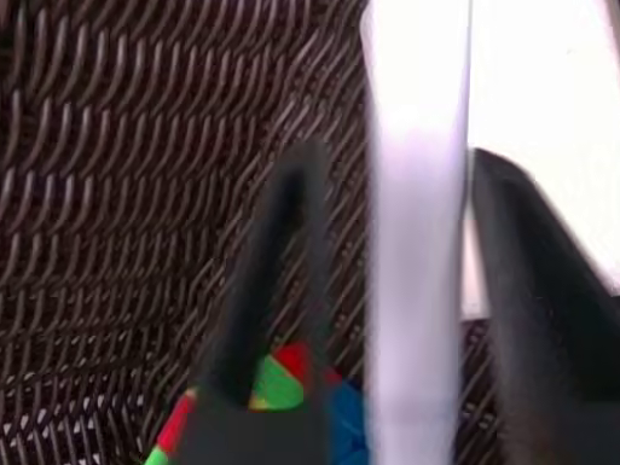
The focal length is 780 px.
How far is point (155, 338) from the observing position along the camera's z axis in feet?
0.916

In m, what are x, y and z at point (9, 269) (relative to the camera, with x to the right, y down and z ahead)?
(-0.081, 0.010, 0.214)

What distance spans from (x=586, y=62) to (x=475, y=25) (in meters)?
0.026

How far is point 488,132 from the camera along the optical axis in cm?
17.2

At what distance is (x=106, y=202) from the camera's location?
22.6cm

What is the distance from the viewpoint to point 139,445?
11.49 inches

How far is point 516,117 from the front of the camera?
169mm

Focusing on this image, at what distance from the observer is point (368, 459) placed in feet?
0.641

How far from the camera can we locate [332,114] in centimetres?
23.8

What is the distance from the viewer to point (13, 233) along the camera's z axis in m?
0.209

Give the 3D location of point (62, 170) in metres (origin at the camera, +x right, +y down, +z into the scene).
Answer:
(-0.065, -0.016, 0.208)

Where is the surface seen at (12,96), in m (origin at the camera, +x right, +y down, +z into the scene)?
(-0.070, -0.033, 0.186)

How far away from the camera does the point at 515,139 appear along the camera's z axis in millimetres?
169
